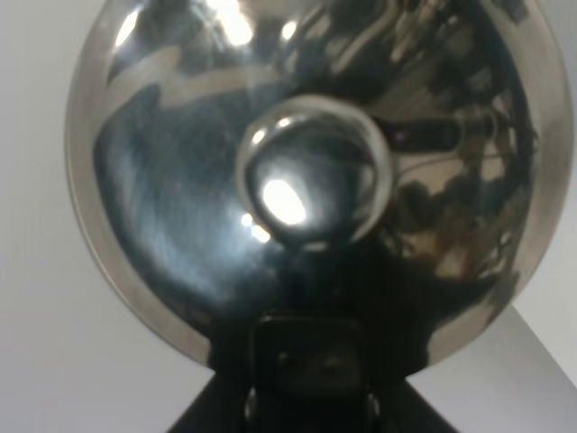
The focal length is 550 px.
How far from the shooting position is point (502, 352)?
328mm

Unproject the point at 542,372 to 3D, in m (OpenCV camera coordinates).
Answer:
(0.151, 0.092, 0.335)

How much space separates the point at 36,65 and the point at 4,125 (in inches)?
1.51

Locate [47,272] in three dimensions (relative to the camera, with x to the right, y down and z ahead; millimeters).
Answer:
(-135, 29, 303)

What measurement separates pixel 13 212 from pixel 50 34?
102mm

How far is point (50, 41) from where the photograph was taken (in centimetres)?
31.1

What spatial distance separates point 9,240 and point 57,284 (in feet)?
0.112

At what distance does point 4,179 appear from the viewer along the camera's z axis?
30.0cm

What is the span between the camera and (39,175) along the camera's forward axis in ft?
1.000

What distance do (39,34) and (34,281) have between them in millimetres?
138

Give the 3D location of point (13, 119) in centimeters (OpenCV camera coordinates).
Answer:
(-15.4, -5.6, 30.5)

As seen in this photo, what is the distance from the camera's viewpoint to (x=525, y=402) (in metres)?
0.325

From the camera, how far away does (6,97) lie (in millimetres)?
306

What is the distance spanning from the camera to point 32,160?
0.304 metres

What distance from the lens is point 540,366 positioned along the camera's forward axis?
13.23 inches

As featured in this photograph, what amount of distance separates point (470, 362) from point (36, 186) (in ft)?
0.865

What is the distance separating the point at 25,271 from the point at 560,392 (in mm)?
320

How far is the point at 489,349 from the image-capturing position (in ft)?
1.067
